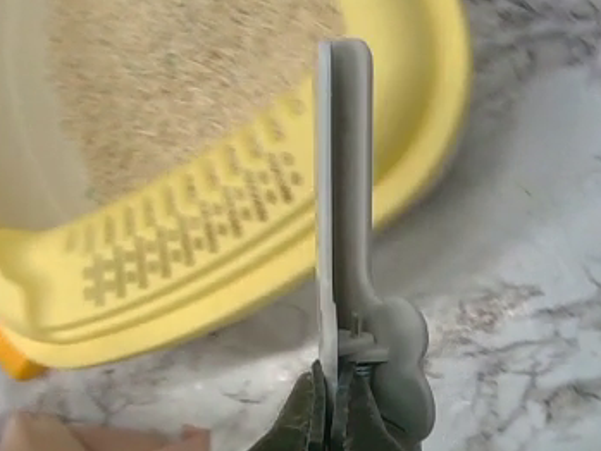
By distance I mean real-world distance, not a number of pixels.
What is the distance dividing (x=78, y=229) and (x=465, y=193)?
0.187 metres

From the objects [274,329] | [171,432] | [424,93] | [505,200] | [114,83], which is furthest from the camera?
[114,83]

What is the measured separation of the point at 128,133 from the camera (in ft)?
1.386

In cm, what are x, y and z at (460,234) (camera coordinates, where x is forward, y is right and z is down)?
(32.4, 7.8, 0.5)

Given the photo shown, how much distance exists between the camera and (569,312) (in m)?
0.292

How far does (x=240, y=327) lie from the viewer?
1.252 feet

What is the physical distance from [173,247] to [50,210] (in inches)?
5.56

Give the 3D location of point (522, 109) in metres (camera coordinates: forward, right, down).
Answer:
(0.318, 0.105, -0.055)

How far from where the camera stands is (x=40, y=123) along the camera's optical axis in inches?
17.59

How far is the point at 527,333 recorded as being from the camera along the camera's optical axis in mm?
300

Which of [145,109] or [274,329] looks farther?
[145,109]

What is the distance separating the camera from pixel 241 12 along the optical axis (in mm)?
390

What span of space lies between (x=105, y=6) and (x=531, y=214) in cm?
28.7

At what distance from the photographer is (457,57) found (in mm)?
249

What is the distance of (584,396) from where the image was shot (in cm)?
28.3

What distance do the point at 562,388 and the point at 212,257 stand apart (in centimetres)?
16.4

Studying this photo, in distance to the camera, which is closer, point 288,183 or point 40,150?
point 288,183

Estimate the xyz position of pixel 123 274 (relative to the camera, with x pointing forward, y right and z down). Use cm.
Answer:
(30.8, -7.8, 2.2)

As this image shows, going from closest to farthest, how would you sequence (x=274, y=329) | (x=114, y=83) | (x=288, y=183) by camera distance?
1. (x=288, y=183)
2. (x=274, y=329)
3. (x=114, y=83)

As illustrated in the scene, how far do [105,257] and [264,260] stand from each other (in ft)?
0.276

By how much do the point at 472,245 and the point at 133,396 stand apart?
0.750 feet

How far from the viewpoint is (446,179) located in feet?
1.090

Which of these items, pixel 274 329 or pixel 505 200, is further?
pixel 274 329
